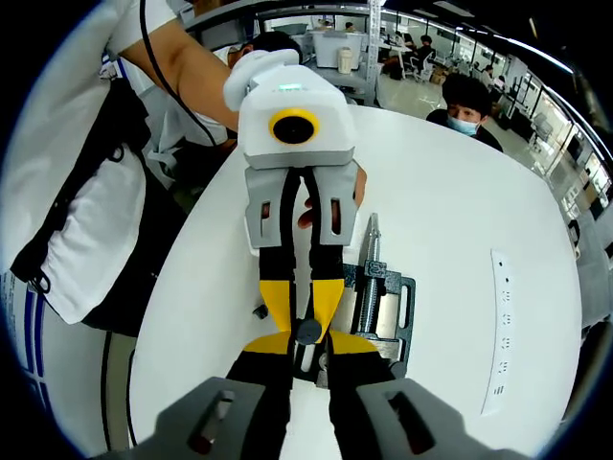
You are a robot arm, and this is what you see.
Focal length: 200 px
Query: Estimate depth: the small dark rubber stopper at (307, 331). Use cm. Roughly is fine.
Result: 12
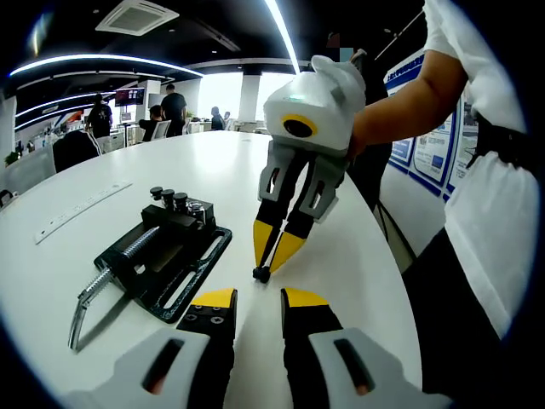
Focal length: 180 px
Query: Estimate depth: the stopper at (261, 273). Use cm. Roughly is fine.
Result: 17
